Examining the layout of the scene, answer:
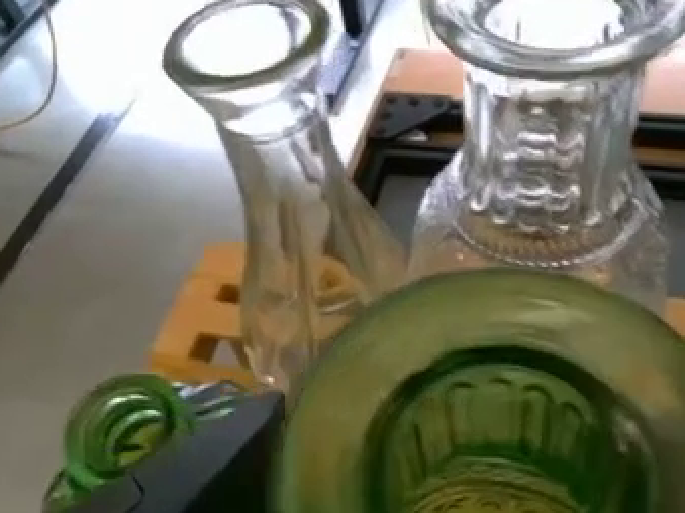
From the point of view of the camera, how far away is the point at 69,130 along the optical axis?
2183mm

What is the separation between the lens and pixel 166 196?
6.225ft

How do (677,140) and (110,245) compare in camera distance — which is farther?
(110,245)

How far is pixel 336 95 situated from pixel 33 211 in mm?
944

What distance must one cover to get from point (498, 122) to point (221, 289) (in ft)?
0.532

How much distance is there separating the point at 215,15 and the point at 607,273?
4.13 inches

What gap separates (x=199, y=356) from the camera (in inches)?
9.84

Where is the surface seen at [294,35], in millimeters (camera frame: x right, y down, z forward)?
(-10, -45, 137)

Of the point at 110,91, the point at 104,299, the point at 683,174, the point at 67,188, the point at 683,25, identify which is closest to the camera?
the point at 683,25

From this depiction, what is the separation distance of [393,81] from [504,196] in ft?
1.556

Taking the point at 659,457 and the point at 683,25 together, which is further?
the point at 683,25

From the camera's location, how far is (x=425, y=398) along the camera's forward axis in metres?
0.075

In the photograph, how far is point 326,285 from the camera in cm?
17.7

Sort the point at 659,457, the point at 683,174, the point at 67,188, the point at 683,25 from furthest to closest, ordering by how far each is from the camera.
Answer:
the point at 67,188 > the point at 683,174 > the point at 683,25 > the point at 659,457

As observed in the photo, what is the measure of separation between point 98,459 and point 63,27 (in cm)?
280.6

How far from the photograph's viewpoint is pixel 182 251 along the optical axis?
174.9 cm

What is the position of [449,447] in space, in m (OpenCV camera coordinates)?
(0.013, 0.023, 0.076)

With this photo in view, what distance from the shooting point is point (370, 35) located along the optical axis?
2184 millimetres

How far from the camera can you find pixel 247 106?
0.442 ft

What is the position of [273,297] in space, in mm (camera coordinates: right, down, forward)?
(-19, 12, 183)

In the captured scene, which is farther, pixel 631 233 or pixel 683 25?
pixel 631 233

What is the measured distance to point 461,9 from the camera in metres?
0.123
